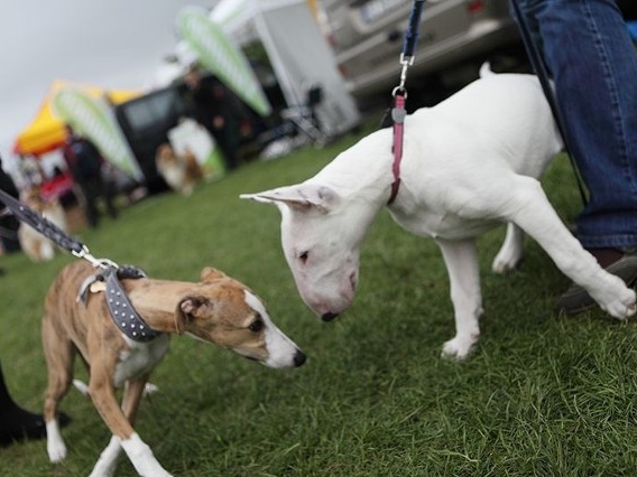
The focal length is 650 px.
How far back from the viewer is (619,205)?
2.43 m

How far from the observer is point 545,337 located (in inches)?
93.3

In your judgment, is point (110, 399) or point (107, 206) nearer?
point (110, 399)

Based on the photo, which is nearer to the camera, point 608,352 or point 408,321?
point 608,352

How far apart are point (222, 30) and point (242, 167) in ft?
11.0

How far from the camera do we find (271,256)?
5.45 meters

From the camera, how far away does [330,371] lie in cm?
287

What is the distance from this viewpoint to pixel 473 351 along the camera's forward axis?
2.57m

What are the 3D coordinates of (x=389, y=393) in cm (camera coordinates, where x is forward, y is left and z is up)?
(252, -28, -61)

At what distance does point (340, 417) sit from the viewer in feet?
8.07

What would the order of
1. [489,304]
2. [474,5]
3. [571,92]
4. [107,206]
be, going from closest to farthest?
[571,92] → [489,304] → [474,5] → [107,206]

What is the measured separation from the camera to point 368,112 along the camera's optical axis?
10928 mm

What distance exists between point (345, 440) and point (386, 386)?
14.7 inches

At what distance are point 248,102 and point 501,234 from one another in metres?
12.2

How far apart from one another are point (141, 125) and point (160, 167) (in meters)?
1.82

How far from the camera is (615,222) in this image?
8.11ft

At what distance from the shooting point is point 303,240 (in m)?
2.19

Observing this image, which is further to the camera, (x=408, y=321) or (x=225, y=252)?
(x=225, y=252)

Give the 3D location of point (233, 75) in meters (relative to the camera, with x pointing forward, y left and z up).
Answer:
(14.96, 1.95, 3.76)

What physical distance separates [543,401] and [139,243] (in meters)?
8.48

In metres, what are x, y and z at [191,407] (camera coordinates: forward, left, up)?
(3.13, 0.61, -0.81)

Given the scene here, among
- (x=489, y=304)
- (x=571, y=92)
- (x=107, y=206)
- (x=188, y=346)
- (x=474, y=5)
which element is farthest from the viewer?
(x=107, y=206)

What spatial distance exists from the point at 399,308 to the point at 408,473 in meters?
1.37
